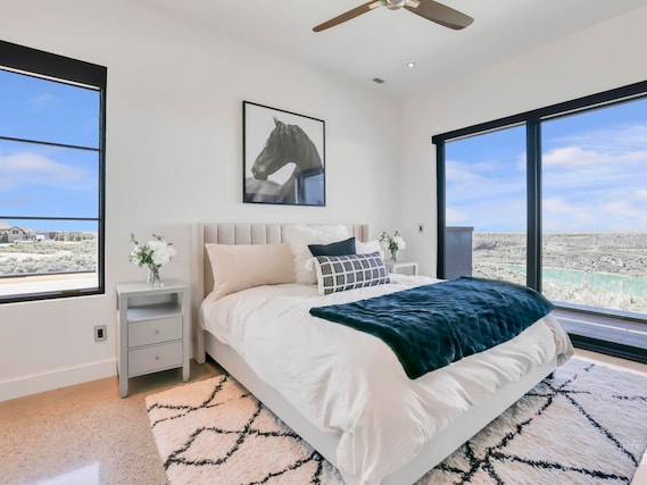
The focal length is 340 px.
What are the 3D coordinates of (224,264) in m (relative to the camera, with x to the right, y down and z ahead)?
(-0.76, 0.17, 2.63)

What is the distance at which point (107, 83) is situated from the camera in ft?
8.47

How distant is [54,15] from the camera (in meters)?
2.40

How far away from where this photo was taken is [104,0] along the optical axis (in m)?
2.55

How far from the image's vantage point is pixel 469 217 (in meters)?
3.96

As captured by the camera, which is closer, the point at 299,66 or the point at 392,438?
the point at 392,438

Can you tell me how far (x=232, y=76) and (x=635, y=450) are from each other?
3806mm

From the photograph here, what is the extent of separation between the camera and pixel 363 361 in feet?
4.33

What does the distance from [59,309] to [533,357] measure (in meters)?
3.13

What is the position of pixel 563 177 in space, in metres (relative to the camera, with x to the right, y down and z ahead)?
(2.34, -0.63, 3.17)

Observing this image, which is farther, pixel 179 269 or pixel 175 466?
pixel 179 269

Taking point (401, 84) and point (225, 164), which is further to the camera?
point (401, 84)

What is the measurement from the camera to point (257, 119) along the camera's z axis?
10.7 feet

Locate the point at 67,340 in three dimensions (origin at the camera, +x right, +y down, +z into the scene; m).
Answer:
(-1.80, 0.69, 2.46)

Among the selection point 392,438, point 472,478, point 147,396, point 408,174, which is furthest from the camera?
point 408,174

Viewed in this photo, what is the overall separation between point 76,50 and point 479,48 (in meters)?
3.39

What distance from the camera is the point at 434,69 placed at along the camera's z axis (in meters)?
3.65

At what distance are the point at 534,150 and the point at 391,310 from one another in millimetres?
2677

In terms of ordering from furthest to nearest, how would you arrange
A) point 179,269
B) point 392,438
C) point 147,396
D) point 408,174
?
point 408,174
point 179,269
point 147,396
point 392,438

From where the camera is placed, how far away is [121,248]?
2.64 m

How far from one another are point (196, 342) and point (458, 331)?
86.8 inches

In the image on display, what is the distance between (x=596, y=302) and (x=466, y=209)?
1579 millimetres

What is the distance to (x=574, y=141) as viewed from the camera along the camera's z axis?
3.11m
